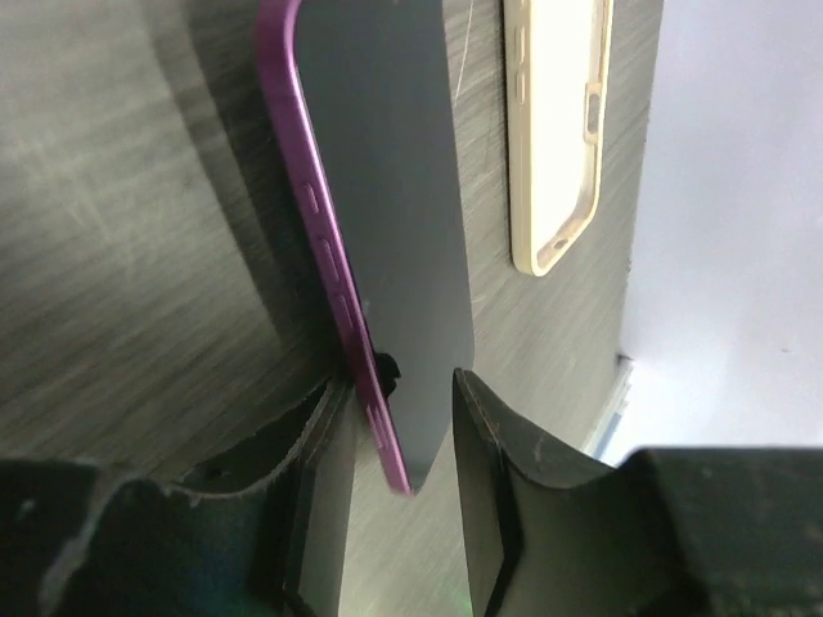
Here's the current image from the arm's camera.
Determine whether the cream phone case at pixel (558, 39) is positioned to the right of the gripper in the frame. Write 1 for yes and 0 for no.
1

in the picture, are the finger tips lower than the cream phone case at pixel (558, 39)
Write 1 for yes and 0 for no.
1

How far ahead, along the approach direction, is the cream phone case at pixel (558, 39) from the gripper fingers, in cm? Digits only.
12.9

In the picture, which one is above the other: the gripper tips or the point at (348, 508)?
the gripper tips

